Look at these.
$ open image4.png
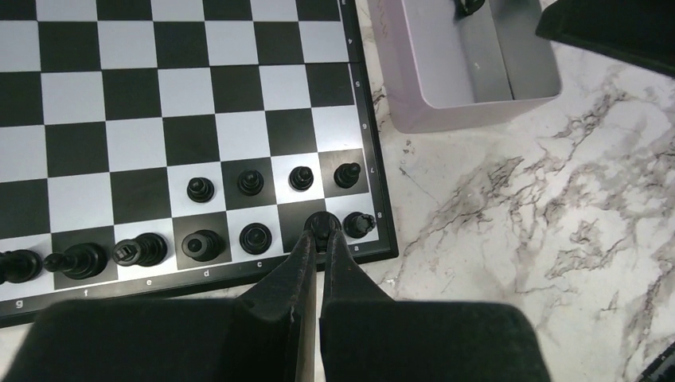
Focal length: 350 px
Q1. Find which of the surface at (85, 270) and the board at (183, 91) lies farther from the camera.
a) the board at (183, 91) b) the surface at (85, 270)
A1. a

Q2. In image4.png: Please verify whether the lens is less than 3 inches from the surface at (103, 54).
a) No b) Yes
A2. a

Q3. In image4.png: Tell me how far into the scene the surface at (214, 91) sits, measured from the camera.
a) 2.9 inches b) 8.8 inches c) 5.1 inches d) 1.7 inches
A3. b

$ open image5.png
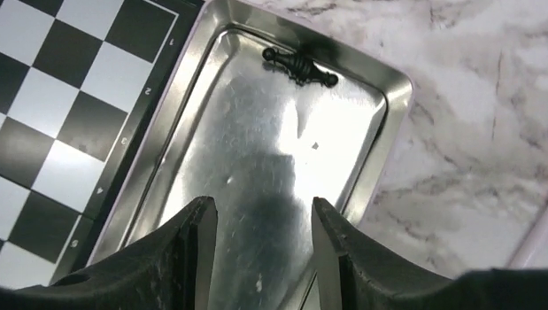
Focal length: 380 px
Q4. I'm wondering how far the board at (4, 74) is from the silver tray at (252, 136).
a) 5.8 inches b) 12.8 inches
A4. a

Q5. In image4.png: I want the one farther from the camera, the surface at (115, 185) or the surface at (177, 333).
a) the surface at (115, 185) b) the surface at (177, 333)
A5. a

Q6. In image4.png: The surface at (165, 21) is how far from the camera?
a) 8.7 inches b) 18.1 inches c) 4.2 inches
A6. a

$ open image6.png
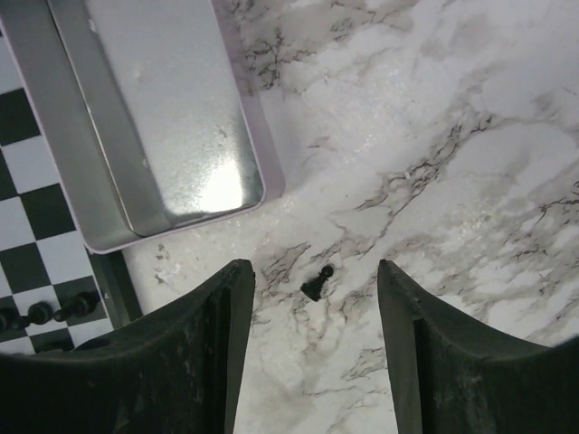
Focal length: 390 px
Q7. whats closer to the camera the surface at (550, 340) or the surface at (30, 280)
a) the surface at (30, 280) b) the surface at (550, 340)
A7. b

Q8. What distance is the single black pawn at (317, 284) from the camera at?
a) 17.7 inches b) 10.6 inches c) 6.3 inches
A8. b

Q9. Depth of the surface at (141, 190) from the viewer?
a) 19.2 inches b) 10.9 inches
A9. b

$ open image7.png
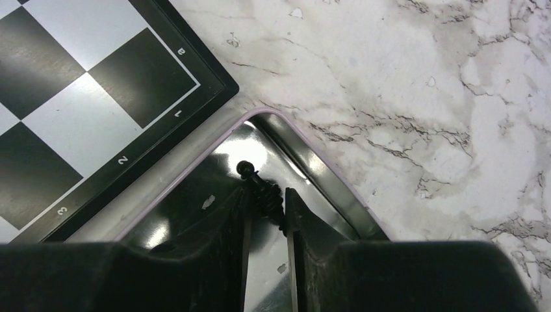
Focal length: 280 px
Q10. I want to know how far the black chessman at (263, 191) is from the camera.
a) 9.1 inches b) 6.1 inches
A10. b

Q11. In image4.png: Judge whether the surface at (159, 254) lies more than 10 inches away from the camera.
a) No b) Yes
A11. a

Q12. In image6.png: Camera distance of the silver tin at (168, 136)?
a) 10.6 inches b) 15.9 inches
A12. a

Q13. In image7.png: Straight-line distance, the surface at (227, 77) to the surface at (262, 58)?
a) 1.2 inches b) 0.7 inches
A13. a

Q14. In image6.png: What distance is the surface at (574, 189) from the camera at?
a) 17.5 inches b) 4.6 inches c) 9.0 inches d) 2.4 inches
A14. c

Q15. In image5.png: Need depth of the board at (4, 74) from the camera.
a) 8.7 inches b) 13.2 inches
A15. a

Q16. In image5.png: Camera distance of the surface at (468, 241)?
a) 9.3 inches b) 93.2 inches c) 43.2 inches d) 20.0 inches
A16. a

